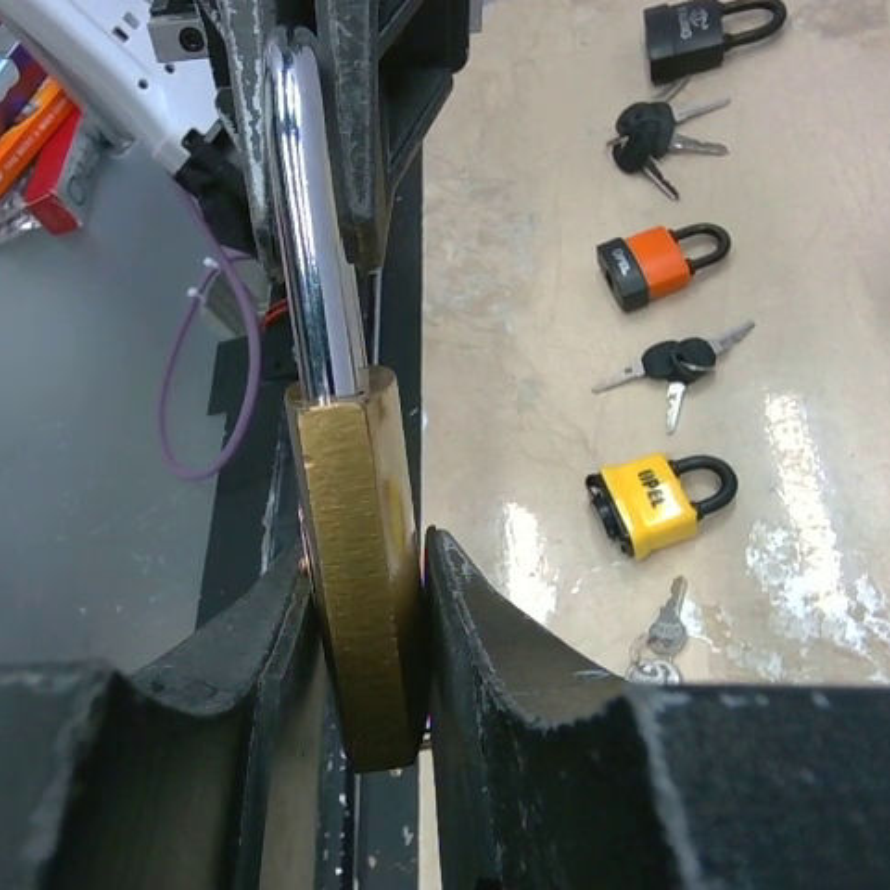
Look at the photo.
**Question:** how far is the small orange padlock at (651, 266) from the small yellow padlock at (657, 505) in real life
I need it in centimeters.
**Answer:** 15.2

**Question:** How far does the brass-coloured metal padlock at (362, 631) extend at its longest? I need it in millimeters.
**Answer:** 57

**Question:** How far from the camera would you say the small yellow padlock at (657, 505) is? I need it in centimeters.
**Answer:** 35.6

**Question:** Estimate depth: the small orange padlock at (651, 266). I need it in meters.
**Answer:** 0.423

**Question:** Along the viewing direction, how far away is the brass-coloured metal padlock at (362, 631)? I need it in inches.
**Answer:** 4.3

